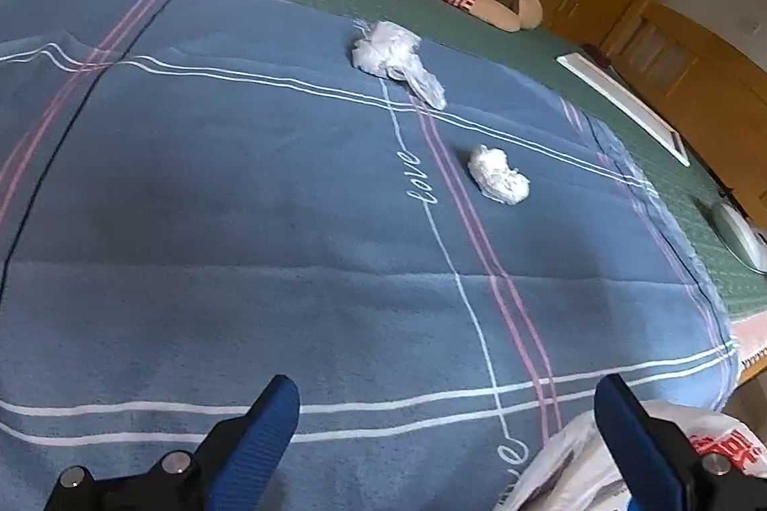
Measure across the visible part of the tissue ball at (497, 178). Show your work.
Actual size: about 6.4 cm
Opposite edges: (472, 149), (519, 202)
Apparent size = sqrt((519 - 472)^2 + (202 - 149)^2) = 71 px
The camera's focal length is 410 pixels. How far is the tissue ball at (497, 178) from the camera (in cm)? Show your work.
Depth = focal length * actual size / apparent size = 410 * 6.4 / 71 = 37.0 cm
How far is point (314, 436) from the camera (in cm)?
17.1
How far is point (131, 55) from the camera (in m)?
0.261
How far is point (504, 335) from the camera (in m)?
0.269
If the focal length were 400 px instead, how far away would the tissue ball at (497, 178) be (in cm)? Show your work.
Depth = focal length * actual size / apparent size = 400 * 6.4 / 71 = 36.1 cm
